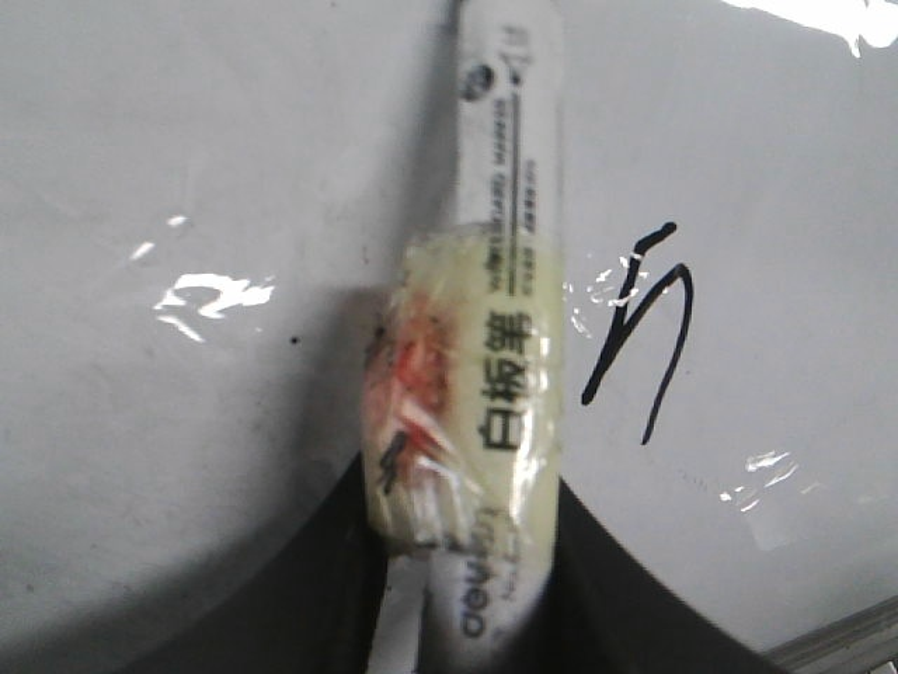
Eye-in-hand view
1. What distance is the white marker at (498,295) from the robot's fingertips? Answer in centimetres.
5.2 centimetres away.
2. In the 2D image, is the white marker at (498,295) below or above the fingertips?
The white marker at (498,295) appears above the fingertips in the 2D image.
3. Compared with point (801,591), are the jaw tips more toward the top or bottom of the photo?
The jaw tips are nearer the top of the photo than point (801,591).
